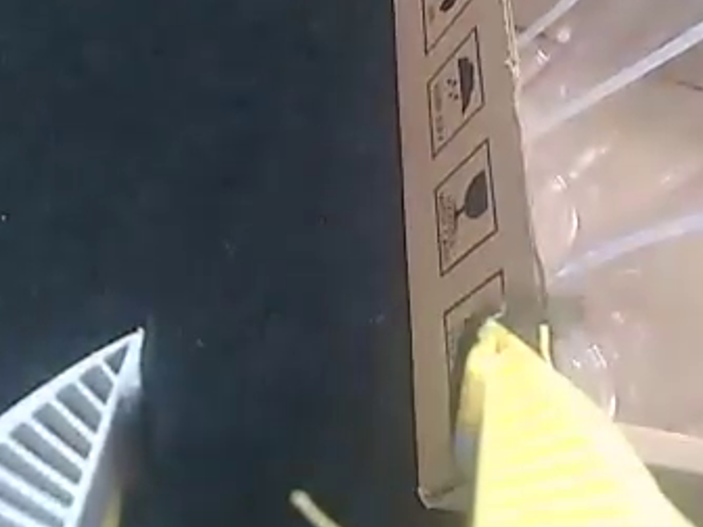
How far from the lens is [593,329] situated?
0.821ft

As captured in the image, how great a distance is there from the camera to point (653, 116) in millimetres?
296

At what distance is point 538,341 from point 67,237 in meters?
0.099

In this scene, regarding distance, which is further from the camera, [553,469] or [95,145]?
[95,145]

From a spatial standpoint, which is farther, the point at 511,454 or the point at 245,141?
the point at 245,141

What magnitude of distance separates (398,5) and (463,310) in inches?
4.41

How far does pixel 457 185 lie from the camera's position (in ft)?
0.713

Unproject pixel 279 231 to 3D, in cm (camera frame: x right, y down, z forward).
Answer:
(-1.7, -0.8, 22.4)

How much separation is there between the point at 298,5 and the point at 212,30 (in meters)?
0.030

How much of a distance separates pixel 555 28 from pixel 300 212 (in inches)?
3.55

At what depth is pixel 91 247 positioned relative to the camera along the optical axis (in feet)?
0.657

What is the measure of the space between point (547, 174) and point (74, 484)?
0.196 metres

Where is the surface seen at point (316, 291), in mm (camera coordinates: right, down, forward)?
(-8, 7, 221)

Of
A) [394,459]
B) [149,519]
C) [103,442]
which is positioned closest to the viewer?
[103,442]

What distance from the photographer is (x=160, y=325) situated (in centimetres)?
20.0

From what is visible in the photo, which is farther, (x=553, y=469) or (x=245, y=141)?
(x=245, y=141)

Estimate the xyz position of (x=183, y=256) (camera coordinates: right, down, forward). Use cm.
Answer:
(-3.7, -0.2, 20.9)

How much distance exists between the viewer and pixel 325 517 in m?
0.198

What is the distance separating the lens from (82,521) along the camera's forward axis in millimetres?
92

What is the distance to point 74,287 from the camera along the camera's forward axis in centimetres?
19.5

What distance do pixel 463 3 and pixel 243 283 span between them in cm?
8.8

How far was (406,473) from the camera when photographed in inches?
8.30

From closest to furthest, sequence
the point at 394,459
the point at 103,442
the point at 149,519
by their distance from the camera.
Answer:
the point at 103,442 → the point at 149,519 → the point at 394,459
